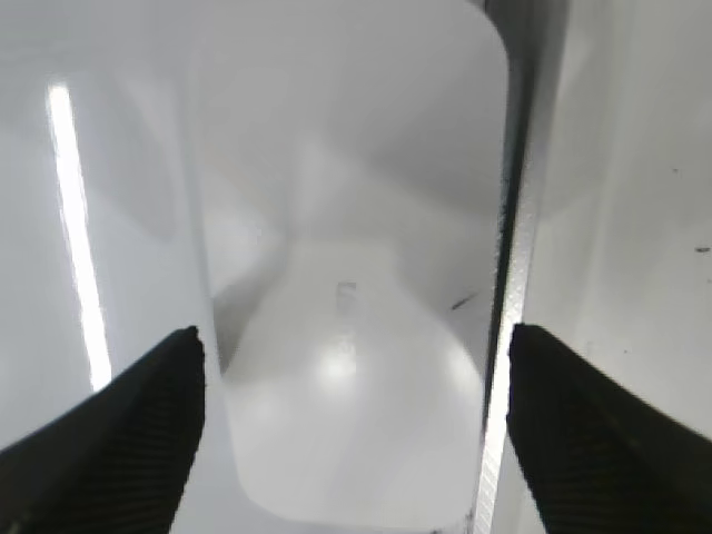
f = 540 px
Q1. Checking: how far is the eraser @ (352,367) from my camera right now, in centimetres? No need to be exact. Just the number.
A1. 14

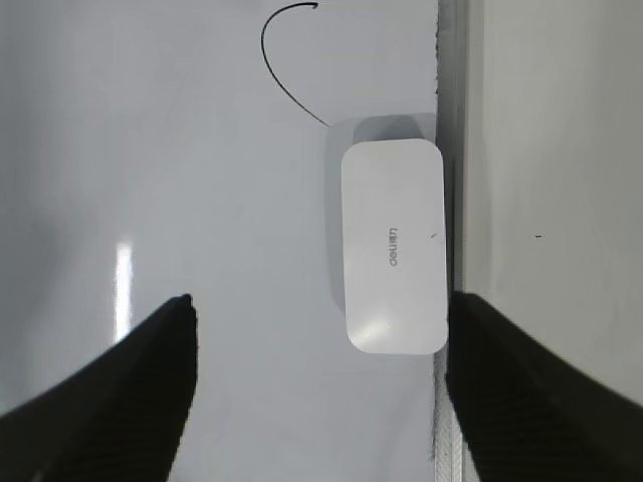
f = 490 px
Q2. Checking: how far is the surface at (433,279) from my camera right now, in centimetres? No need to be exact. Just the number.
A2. 31

